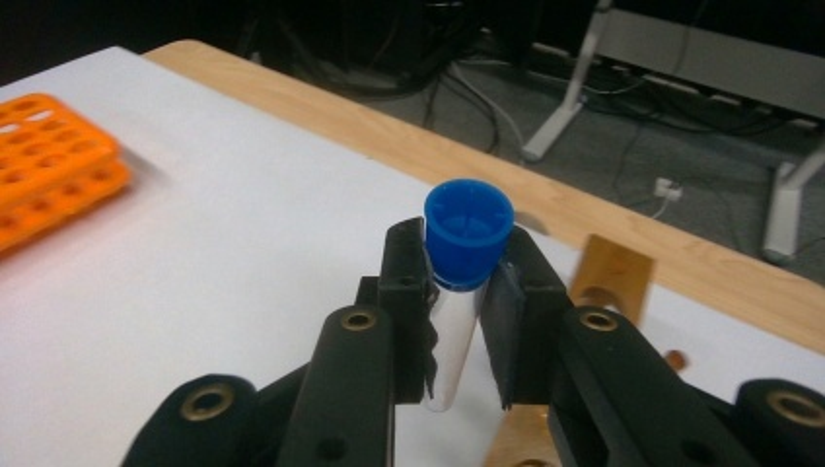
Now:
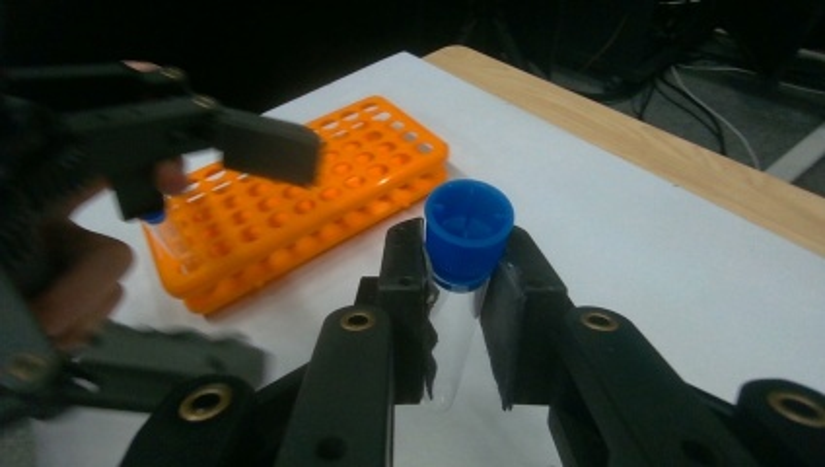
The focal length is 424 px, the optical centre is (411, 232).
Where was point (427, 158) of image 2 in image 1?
[86, 158]
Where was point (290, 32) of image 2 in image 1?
[0, 28]
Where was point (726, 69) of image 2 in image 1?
[494, 62]
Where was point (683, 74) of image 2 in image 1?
[462, 68]
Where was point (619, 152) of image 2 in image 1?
[334, 134]
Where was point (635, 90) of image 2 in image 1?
[423, 83]
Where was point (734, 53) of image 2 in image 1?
[498, 49]
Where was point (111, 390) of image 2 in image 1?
moved
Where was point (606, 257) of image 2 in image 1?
[294, 234]
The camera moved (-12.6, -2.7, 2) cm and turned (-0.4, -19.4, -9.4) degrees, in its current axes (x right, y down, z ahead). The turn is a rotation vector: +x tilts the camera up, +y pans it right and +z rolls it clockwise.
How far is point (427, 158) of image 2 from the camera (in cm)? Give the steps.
Match in image 1: (86, 158)
Lens distortion: small
Corrected for the turn = (86, 158) rotated by (0.4, 19.4, 9.4) degrees = (285, 134)
Disparity in x = 285 - 427 = -142 px
Pixels from centre = 285 - 411 = -126 px
Depth = (focal length × move right - pixels from centre × move ahead) / disparity = (424 × (-12.6) - (-126) × 2) / (-142) = (-5342.4 - (-252)) / (-142) = -5090.4 / (-142) = 35.8 cm
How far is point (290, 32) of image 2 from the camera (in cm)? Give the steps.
Match in image 1: (0, 28)
Lens distortion: small
Corrected for the turn = (0, 28) rotated by (0.4, 19.4, 9.4) degrees = (243, 24)
Disparity in x = 243 - 290 = -47 px
Pixels from centre = 243 - 411 = -168 px
Depth = (focal length × move right - pixels from centre × move ahead) / disparity = (424 × (-12.6) - (-168) × 2) / (-47) = (-5342.4 - (-336)) / (-47) = -5006.4 / (-47) = 106.5 cm
